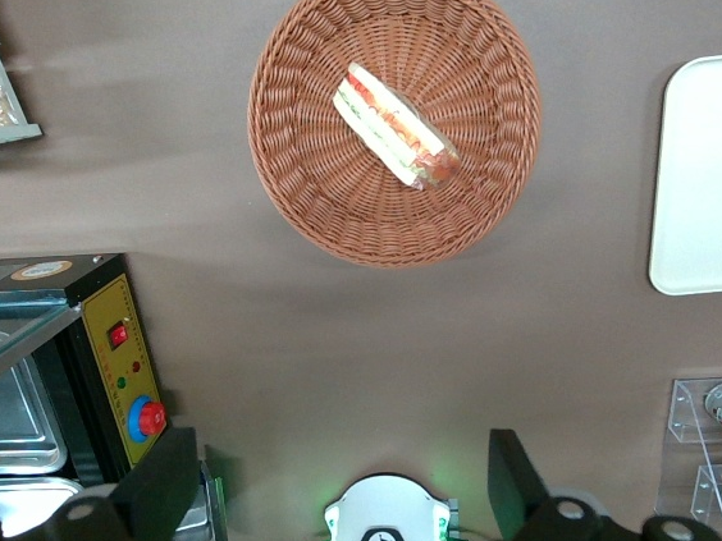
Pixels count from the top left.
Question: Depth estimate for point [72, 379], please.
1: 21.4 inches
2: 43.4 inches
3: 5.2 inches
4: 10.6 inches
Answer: 1

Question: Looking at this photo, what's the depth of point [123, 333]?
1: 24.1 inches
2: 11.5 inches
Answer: 1

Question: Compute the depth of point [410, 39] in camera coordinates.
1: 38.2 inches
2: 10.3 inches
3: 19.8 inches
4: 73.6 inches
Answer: 3

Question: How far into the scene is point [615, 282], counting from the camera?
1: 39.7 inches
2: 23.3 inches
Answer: 2

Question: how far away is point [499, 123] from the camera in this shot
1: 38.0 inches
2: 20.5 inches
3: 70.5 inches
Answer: 2

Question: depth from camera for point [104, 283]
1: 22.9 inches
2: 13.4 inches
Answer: 1

